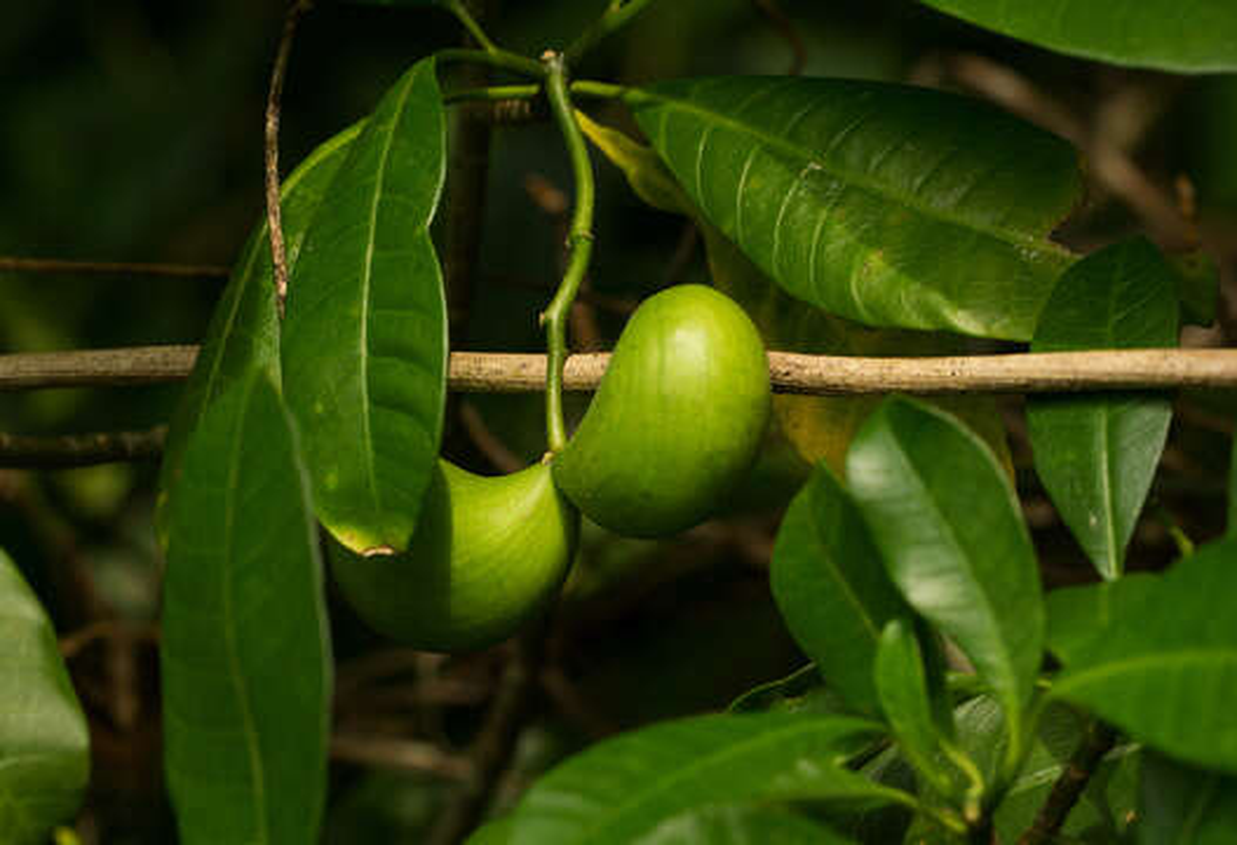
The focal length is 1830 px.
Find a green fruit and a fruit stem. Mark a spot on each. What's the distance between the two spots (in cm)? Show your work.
Green fruit: pixel (468, 562), depth ≈ 48.5 cm
Fruit stem: pixel (576, 247), depth ≈ 52.9 cm
Difference across the image ≈ 9.2 cm
Depth difference = 52.9 - 48.5 = 4.4 cm
Distance = √(difference across the image² + depth difference²) = √(9.2² + 4.4²) = 10.2 cm
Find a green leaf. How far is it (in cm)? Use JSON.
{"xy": [372, 327], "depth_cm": 47.3}
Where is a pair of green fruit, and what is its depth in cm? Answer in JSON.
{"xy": [602, 472], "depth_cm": 48.2}
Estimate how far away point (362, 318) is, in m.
0.474
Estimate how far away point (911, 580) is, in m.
0.412
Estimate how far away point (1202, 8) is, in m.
0.445
